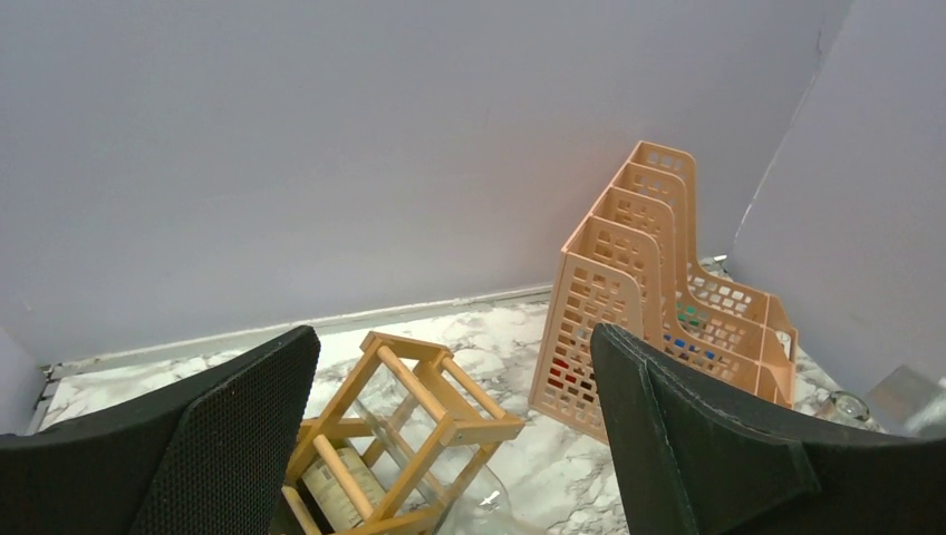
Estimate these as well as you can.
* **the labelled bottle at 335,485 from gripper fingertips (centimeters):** 37.9
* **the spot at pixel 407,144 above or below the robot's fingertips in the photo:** above
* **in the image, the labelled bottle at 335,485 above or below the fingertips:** below
